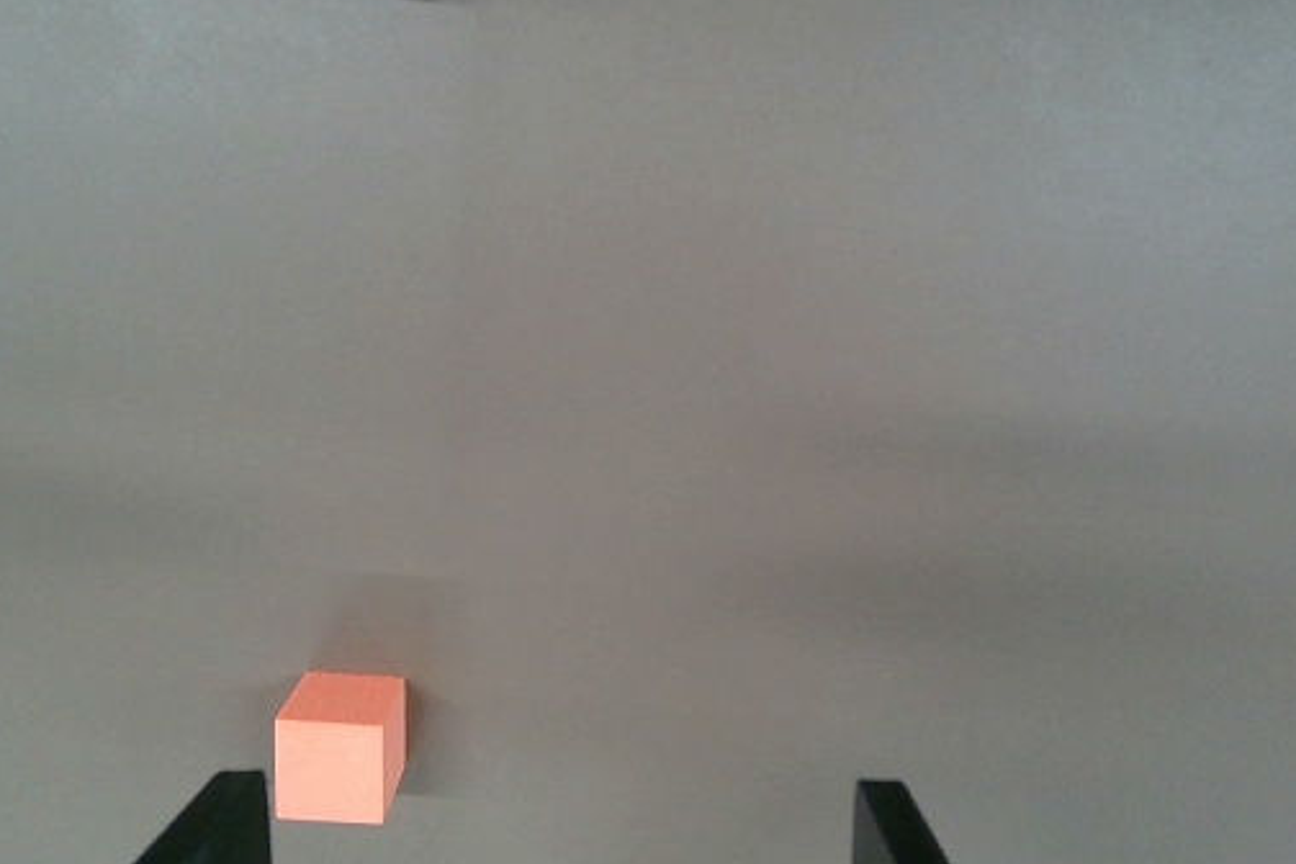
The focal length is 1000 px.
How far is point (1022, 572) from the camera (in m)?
0.59
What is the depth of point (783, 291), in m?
0.55
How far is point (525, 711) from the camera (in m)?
0.61
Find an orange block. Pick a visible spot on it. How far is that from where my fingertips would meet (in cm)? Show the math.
Where the fingertips would meet: at (571, 798), depth ~ 16.4 cm
Orange block: at (340, 726), depth ~ 54.5 cm
Forward = object depth - fingertip depth = 54.5 - 16.4 = 38.1 cm
Right of the fingertips ~ -15.2 cm
Down from the fingertips ~ 10.0 cm
Distance = sqrt(forward**2 + right**2 + down**2) = sqrt(38.1**2 + (-15.2)**2 + 10.0**2) = 42.2 cm
